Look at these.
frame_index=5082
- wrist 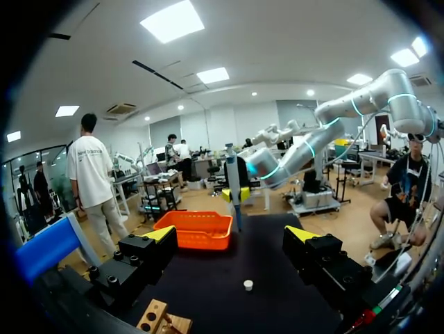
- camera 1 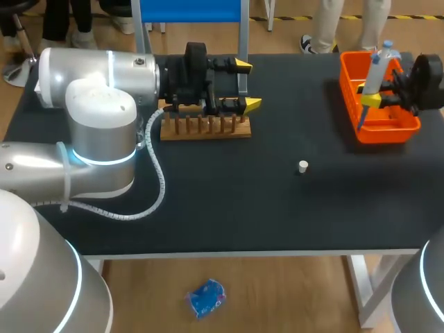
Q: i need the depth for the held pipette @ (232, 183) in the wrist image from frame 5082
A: Around 0.34m
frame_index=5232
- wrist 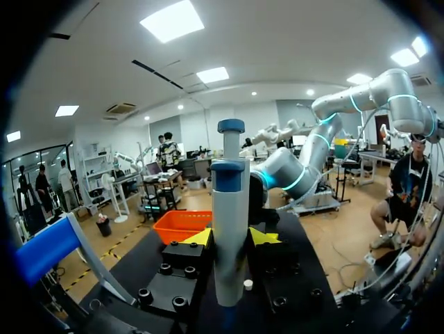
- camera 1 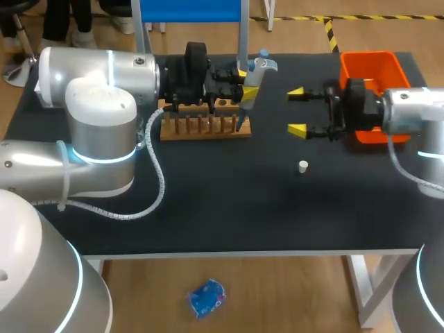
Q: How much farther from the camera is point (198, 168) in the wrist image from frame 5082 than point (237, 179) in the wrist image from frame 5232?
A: 4.06m
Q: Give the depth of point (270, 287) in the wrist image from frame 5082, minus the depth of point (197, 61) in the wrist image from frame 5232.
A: -1.71m
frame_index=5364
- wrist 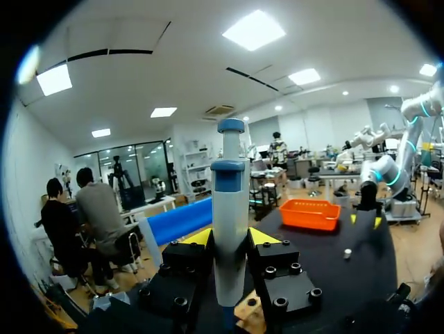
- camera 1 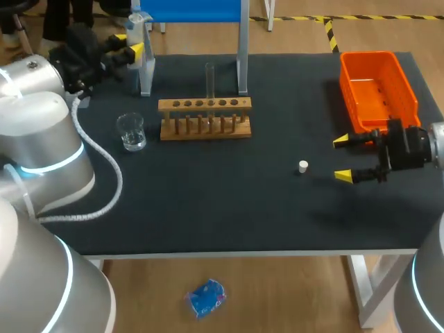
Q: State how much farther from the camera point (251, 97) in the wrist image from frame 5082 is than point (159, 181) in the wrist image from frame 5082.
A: Around 2.53m
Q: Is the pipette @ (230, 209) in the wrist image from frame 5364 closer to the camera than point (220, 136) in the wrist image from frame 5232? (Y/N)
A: Y
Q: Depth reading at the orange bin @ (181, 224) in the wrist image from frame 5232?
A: Around 0.62m
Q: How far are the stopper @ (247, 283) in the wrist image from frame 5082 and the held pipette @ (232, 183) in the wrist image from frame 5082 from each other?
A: Around 0.26m
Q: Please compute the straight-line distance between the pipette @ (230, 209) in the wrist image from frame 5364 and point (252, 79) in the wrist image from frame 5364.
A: Around 3.21m
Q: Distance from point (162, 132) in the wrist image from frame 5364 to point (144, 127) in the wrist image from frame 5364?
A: Around 1.28m
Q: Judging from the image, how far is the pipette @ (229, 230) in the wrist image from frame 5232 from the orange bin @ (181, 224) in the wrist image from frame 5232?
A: Around 0.59m
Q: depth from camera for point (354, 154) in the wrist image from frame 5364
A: Around 1.92m
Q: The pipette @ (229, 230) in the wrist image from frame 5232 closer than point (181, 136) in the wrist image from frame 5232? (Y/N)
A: Y
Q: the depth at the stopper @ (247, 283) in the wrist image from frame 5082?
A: Around 0.29m
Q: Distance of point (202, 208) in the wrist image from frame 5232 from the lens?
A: Around 2.65m
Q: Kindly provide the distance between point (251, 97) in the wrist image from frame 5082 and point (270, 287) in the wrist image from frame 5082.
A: Around 4.95m
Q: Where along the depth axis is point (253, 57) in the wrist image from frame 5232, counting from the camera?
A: Around 2.08m
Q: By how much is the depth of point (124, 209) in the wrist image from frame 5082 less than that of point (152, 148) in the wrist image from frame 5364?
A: 2.45m
